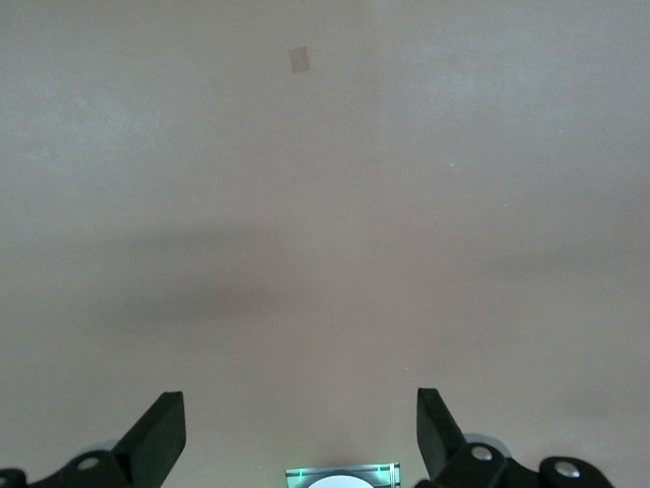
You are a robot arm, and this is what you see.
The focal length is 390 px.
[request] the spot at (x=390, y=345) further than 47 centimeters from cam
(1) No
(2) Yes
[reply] 2
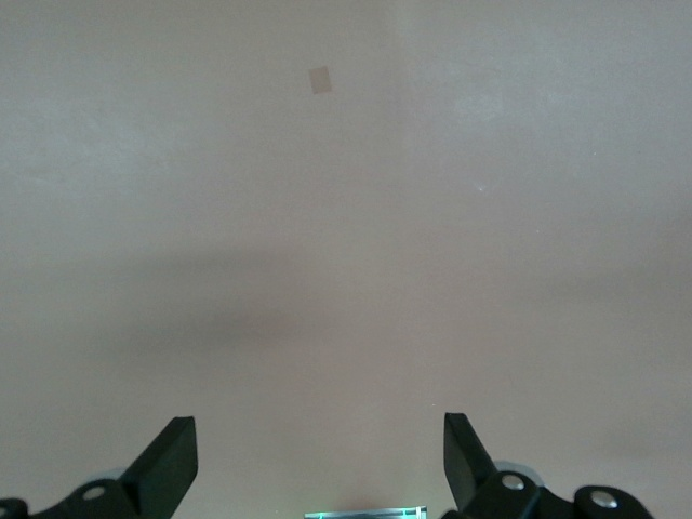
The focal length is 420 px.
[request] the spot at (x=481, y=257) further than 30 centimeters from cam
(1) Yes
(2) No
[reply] 1
